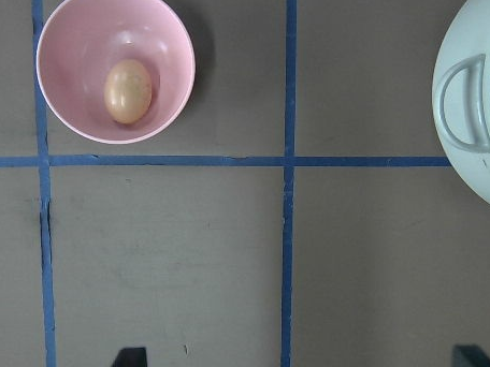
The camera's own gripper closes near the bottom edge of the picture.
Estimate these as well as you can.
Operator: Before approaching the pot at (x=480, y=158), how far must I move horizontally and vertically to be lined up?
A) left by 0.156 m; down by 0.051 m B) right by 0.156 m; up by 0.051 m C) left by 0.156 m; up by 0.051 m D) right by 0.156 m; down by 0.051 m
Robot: B
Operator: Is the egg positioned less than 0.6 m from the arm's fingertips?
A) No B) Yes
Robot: B
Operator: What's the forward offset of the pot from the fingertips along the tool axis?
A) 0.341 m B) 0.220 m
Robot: B
